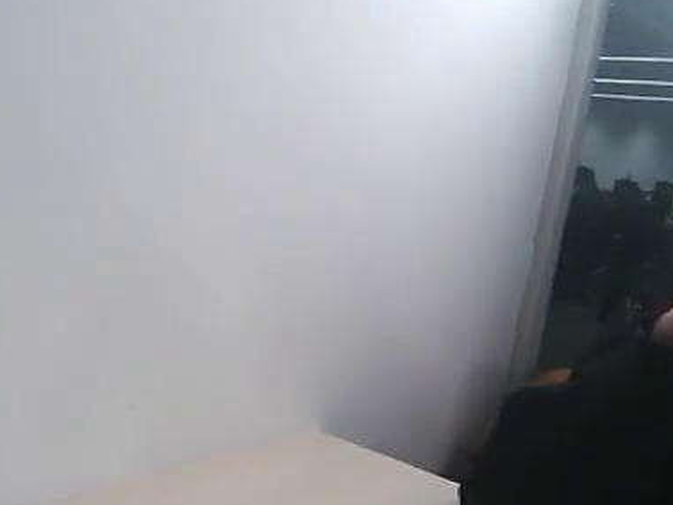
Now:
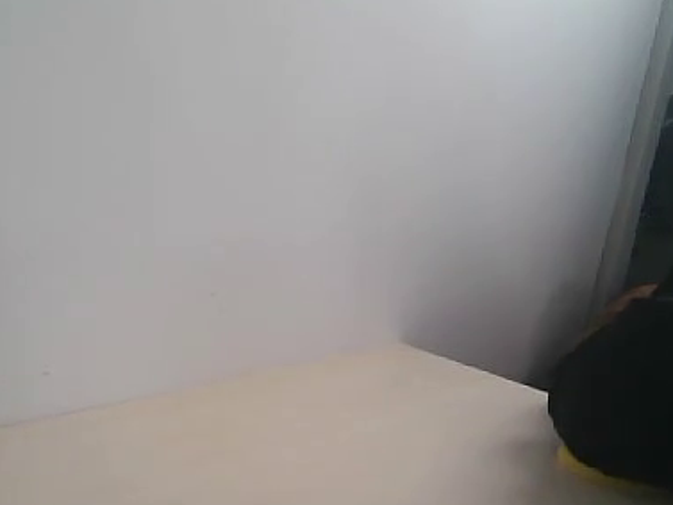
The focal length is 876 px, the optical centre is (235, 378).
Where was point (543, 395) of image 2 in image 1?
[456, 488]
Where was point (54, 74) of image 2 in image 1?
out of view
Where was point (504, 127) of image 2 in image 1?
[416, 214]
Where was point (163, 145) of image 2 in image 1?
[68, 239]
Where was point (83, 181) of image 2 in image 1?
out of view
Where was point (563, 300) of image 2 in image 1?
[478, 378]
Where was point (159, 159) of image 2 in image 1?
[64, 254]
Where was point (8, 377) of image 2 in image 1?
out of view
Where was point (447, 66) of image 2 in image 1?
[358, 157]
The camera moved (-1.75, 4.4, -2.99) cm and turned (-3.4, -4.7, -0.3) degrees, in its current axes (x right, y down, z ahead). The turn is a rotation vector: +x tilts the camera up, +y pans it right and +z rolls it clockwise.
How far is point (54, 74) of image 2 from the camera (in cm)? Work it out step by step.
In image 1: out of view, so can't triangulate
Estimated depth ≈ 71.4 cm
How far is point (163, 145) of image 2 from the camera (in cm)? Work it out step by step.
In image 1: (68, 239)
Lens distortion: small
With the camera's turn undone = (68, 239) rotated by (3.4, 4.7, 0.3) degrees = (141, 186)
Disparity in y = 186 - 145 = 41 px
Pixels from centre = 186 - 378 = -192 px
Depth = (focal length · move down - pixels from centre · move ahead) / disparity = (876 · 4.4 - (-192) · (-2.99)) / 41 = (3854.4 - 574.08) / 41 = 3280.32 / 41 = 80.0 cm
